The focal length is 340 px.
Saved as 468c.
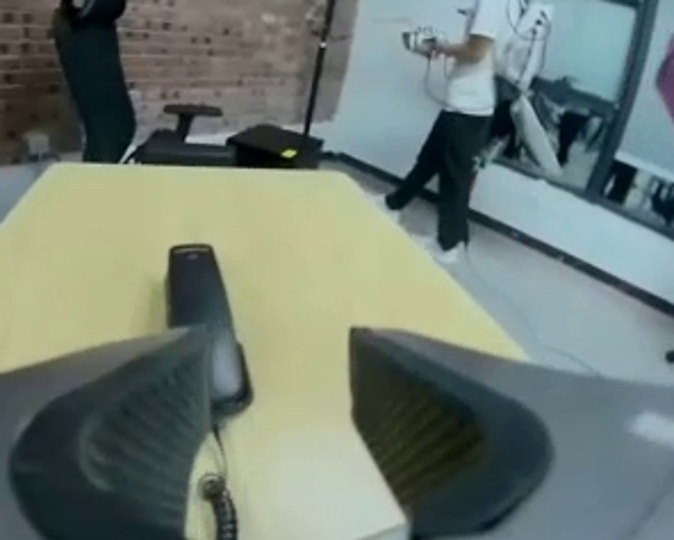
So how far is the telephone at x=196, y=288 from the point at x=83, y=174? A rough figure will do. 394 millimetres
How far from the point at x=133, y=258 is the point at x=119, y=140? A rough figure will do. 775 millimetres
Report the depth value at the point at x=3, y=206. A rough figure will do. 1003 millimetres
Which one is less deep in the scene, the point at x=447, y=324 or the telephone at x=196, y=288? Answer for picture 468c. the telephone at x=196, y=288
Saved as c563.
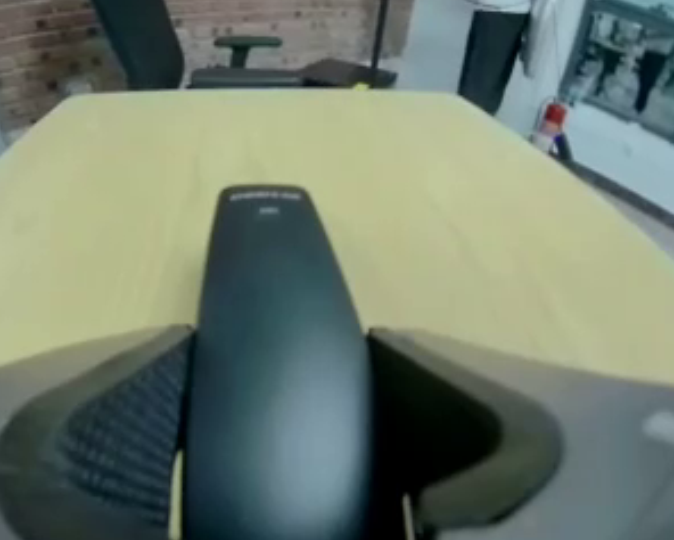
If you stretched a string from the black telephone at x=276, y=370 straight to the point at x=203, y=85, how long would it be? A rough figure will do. 638 millimetres
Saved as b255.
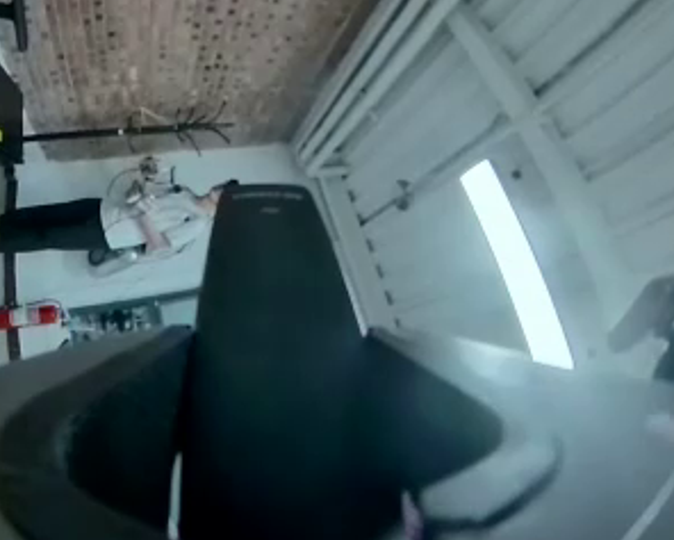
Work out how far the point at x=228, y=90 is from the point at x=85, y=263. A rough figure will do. 1632 millimetres
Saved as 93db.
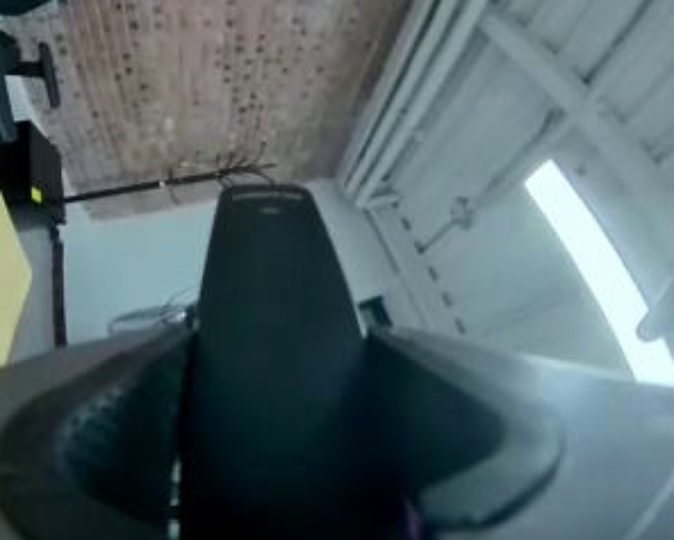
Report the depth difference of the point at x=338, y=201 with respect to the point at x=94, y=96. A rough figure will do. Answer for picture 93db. 1760 millimetres
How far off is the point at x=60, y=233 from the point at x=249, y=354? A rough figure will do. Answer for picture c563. 181 millimetres
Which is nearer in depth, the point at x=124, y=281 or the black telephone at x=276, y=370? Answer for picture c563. the black telephone at x=276, y=370
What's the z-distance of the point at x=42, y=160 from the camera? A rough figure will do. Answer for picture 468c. 1041 millimetres
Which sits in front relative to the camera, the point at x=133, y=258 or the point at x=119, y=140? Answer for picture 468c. the point at x=133, y=258
